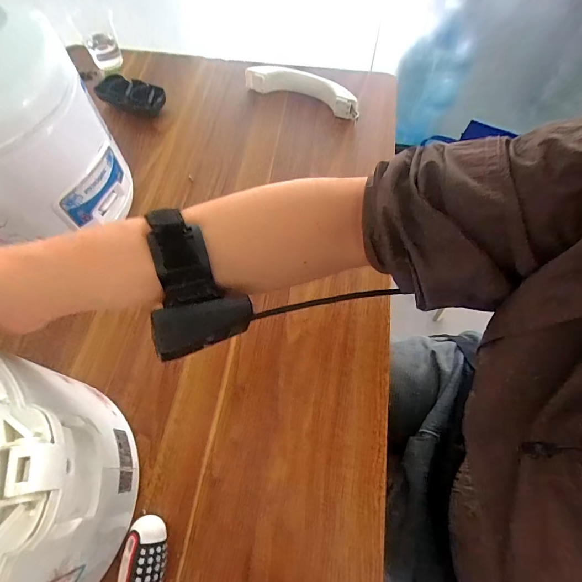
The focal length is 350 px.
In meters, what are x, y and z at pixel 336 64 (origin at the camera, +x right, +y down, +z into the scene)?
(0.191, -0.950, 1.482)

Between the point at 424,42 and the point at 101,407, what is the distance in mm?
1312

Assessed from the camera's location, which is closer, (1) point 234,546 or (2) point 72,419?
(2) point 72,419

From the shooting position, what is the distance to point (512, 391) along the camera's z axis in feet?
0.870

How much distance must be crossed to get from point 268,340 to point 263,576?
21.0cm

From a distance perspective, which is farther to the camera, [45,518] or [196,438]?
[196,438]

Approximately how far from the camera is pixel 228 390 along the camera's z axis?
1.226 feet

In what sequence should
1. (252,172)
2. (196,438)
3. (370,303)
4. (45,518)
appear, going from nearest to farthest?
(45,518) < (196,438) < (370,303) < (252,172)

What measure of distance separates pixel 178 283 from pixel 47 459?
122 millimetres

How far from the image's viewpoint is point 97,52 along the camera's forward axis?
2.131 ft

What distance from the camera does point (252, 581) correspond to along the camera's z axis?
0.305 metres

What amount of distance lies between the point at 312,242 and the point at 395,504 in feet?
1.150

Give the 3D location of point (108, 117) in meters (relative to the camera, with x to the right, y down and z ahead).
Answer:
(-0.292, -0.278, 0.566)

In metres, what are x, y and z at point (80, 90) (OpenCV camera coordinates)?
(-0.210, -0.200, 0.354)

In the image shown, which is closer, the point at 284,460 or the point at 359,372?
the point at 284,460

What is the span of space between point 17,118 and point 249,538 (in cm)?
41.8

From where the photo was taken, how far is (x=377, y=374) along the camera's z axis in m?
0.384

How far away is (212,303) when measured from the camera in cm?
25.3

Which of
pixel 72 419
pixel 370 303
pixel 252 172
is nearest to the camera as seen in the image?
pixel 72 419

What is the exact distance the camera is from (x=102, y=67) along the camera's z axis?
2.156 feet

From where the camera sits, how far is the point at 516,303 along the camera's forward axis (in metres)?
0.235

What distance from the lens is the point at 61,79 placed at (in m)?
0.326

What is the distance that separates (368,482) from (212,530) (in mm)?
150
